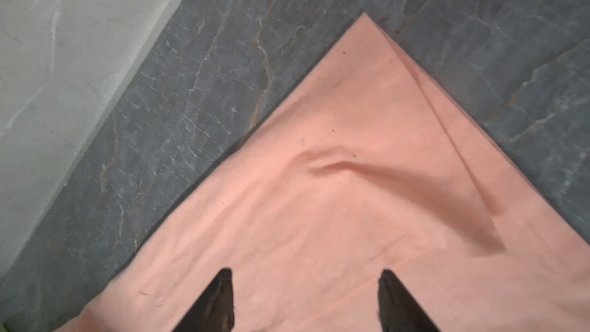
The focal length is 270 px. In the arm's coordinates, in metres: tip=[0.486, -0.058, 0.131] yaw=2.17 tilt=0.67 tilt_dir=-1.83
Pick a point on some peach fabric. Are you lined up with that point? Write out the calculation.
Peach fabric: at (369, 182)
Going straight down, the gripper lands at: (375, 204)
Offset right in the picture ~ -0.004 m
Offset up in the picture ~ 0.015 m
Picture right, in the arm's axes = (cos(yaw), sin(yaw)) = (cos(2.17), sin(2.17)) = (-0.564, 0.826)
Picture up, in the arm's axes = (-sin(yaw), cos(yaw)) = (-0.826, -0.564)
Move = offset right * picture right + offset up * picture up = -0.004 * (-0.564, 0.826) + 0.015 * (-0.826, -0.564) = (-0.010, -0.012) m
Goal = tip + move = (0.486, -0.058) + (-0.010, -0.012) = (0.476, -0.070) m
Distance to move = sqrt((-0.010)**2 + (-0.012)**2) = 0.016 m
Lined up (within 0.02 m)? 0.016 < 0.02, so yes
